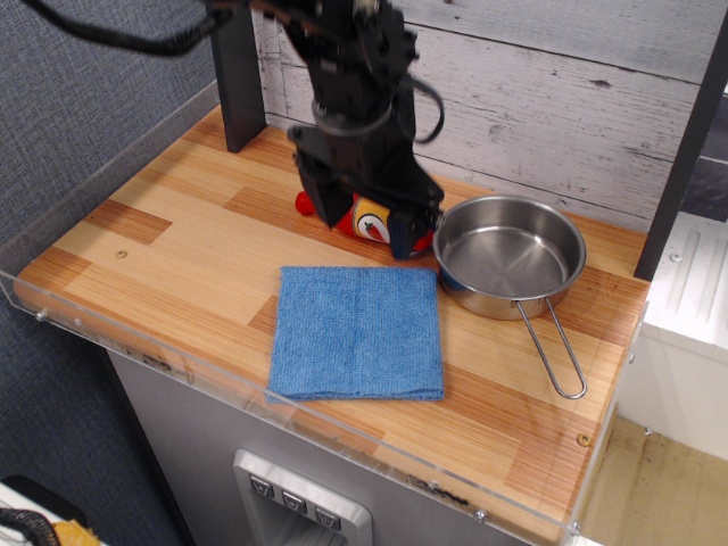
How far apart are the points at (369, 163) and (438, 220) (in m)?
0.052
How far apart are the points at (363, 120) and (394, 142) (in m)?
0.043
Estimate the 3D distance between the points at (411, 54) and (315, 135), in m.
0.085
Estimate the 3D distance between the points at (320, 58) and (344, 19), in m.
0.044
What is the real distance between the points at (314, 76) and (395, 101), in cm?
4.9
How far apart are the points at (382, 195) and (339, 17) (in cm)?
13.6
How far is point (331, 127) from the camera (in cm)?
34.0
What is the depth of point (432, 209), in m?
0.376
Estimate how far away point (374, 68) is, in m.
0.307
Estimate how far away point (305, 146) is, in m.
0.396
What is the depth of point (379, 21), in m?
0.294
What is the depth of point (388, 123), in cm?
36.0
